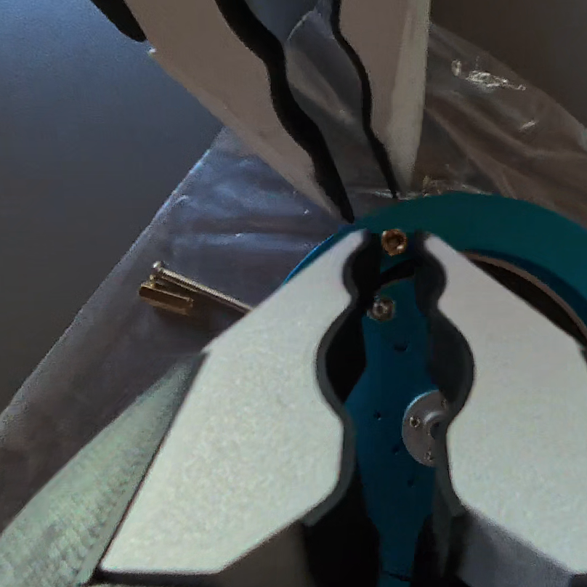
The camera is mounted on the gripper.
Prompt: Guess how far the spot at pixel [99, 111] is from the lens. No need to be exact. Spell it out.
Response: twenty centimetres

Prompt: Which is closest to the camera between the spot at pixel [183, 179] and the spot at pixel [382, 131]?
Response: the spot at pixel [382, 131]

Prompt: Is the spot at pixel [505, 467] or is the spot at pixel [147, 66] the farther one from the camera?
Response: the spot at pixel [147, 66]

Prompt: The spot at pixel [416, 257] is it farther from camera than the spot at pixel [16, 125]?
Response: nope

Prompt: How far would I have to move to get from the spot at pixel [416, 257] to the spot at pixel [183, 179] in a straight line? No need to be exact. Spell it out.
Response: nine centimetres

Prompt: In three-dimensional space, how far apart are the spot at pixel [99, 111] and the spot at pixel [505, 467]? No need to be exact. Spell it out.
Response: seventeen centimetres

